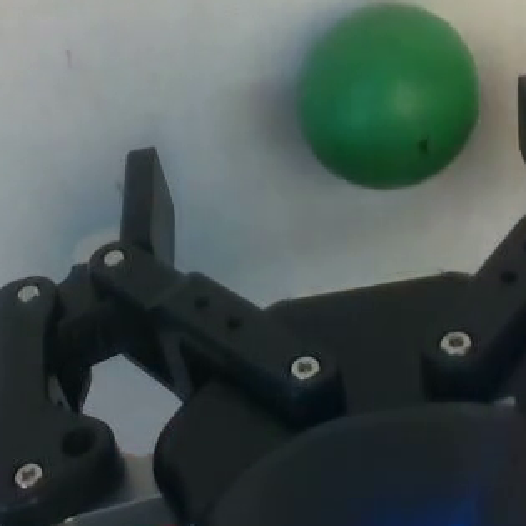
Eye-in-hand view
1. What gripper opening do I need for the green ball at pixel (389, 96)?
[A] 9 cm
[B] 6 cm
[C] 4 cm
[C] 4 cm
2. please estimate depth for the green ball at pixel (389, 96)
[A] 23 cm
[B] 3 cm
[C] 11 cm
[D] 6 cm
[A] 23 cm
